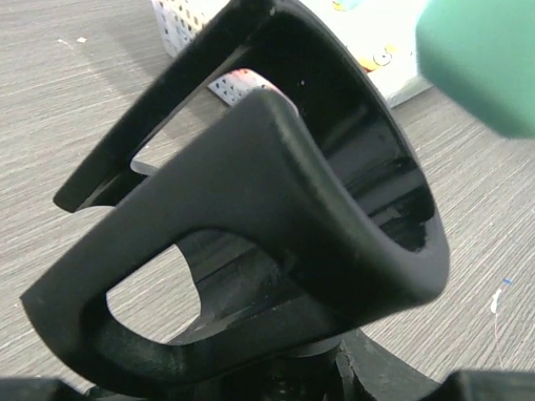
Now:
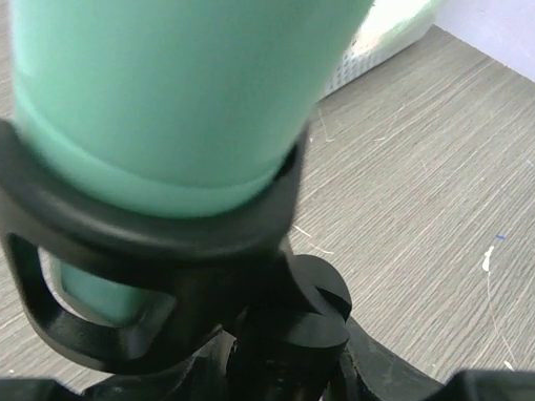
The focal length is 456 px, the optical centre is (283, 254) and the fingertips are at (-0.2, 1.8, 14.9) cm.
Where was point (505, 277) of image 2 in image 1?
[510, 320]
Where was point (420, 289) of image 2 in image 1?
[434, 325]
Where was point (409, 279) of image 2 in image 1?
[423, 315]
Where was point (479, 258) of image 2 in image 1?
[488, 300]
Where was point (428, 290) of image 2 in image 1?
[440, 326]
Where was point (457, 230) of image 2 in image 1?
[468, 271]
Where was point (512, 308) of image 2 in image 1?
[517, 350]
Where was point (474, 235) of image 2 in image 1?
[483, 277]
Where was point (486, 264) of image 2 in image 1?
[493, 306]
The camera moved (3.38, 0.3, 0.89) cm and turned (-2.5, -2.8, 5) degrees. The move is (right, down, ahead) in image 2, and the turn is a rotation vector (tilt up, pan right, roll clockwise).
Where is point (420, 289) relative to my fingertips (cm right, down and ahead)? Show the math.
In image 1: (434, 325)
Lens distortion: small
With the camera's turn undone = (434, 325) rotated by (2.5, 2.8, -5) degrees = (463, 291)
Shift in x = 463 - 420 = 43 px
Pixels from centre = 463 - 283 = 180 px
Depth = (focal length × move right - pixels from centre × move ahead) / shift = (456 × 3.38 - 180 × 0.89) / 43 = (1541.28 - 160.2) / 43 = 1381.08 / 43 = 32.1 cm
Right of the camera = (x - centre x) × depth / focal length = (420 - 283) × 32.1 / 456 = 9.6 cm
Down from the camera = (y - centre y) × depth / focal length = (289 - 254) × 32.1 / 456 = 2.5 cm
Offset = (right, down, depth) - fingertips = (9.6, 2.5, 32.1) - (-0.2, 1.8, 14.9) = (9.8, 0.7, 17.2) cm
If I closed now, would that point be between the fingertips? no
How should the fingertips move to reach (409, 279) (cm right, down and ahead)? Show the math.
In image 1: (423, 315)
Lens distortion: small
With the camera's turn undone = (423, 315) rotated by (2.5, 2.8, -5) degrees = (451, 282)
Shift in x = 451 - 409 = 42 px
Pixels from centre = 451 - 283 = 168 px
Depth = (focal length × move right - pixels from centre × move ahead) / shift = (456 × 3.38 - 168 × 0.89) / 42 = (1541.28 - 149.52) / 42 = 1391.76 / 42 = 33.1 cm
Right of the camera = (x - centre x) × depth / focal length = (409 - 283) × 33.1 / 456 = 9.1 cm
Down from the camera = (y - centre y) × depth / focal length = (279 - 254) × 33.1 / 456 = 1.8 cm
Offset = (right, down, depth) - fingertips = (9.1, 1.8, 33.1) - (-0.2, 1.8, 14.9) = (9.3, 0.0, 18.2) cm
If I closed now, would that point be between the fingertips? no
